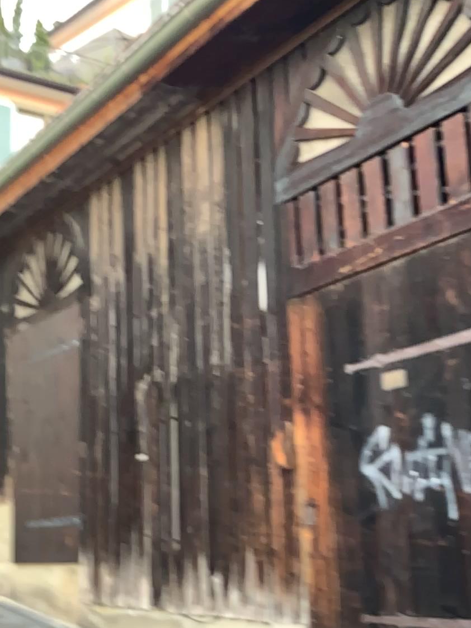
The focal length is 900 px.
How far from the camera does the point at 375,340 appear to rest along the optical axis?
496 cm

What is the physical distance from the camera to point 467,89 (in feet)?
15.2

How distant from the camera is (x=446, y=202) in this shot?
184 inches

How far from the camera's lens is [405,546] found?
461 cm

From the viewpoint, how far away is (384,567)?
15.5ft
